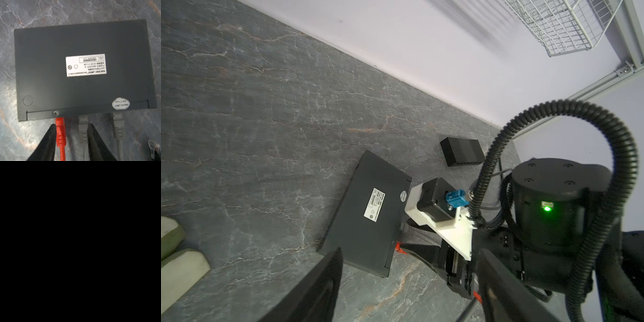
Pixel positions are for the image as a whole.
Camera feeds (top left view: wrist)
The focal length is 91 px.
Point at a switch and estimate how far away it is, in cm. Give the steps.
Location: (80, 41)
Edge pixels: (15, 75), (151, 63)
Apparent span = √((151 − 15)² + (75 − 63)²) = 137 px
Real span ≈ 16.1 cm
Distance = focal length × real span / apparent span = 91 × 16.1 / 137 = 10.7 cm
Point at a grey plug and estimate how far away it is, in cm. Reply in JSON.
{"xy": [83, 124], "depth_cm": 11.4}
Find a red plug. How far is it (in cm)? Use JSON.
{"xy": [60, 129], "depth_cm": 10.7}
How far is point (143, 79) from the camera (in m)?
0.106
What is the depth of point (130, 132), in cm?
12.5
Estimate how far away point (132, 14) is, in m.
0.136
